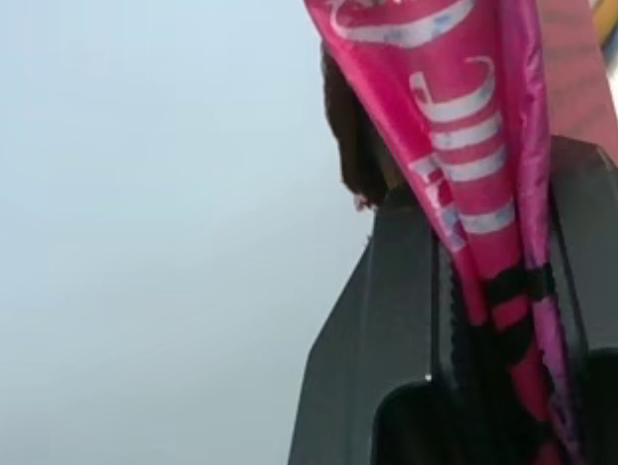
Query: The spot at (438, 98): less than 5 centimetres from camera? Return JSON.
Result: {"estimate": false}
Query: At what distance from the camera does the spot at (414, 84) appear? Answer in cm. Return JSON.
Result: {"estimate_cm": 6.3}
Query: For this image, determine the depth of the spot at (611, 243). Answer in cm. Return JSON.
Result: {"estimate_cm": 6.4}
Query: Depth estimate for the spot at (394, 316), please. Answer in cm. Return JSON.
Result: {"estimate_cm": 6.7}
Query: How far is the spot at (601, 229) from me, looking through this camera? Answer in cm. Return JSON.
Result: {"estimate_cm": 6.6}
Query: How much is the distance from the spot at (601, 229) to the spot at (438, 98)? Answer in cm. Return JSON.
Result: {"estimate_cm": 1.9}
